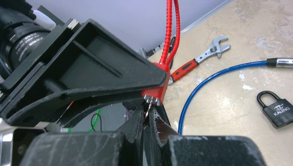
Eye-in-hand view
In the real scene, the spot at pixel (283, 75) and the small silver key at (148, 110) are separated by four hundred twenty-nine millimetres, point to point.
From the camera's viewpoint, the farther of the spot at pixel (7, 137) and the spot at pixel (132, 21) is the spot at pixel (132, 21).
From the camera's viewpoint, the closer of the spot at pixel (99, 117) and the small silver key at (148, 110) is the small silver key at (148, 110).
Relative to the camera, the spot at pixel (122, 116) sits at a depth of six hundred three millimetres.
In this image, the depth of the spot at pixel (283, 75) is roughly three hundred seventy-eight millimetres.
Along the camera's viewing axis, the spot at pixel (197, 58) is five hundred twenty-four millimetres out.
